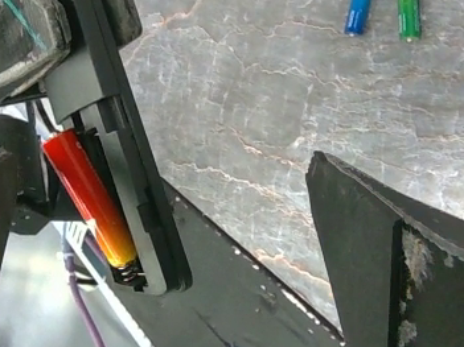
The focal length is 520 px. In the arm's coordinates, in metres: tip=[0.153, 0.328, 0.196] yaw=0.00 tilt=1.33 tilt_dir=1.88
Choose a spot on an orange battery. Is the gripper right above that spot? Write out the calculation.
Orange battery: pixel (66, 155)
Going straight down, the gripper lands at: (160, 166)
Error right in the picture ≈ -0.016 m
Error up in the picture ≈ 0.004 m
Picture right, in the arm's axes = (cos(yaw), sin(yaw)) = (cos(0.00), sin(0.00)) = (1.000, 0.000)
Picture up, in the arm's axes = (-sin(yaw), cos(yaw)) = (0.000, 1.000)
Move = error right * picture right + error up * picture up = -0.016 * (1.000, 0.000) + 0.004 * (0.000, 1.000) = (-0.016, 0.004) m
Goal = tip + move = (0.153, 0.328) + (-0.016, 0.004) = (0.137, 0.332) m
Length of the move = sqrt((-0.016)^2 + 0.004^2) = 0.016 m
Lined up (within 0.02 m)? 0.016 < 0.02, so yes
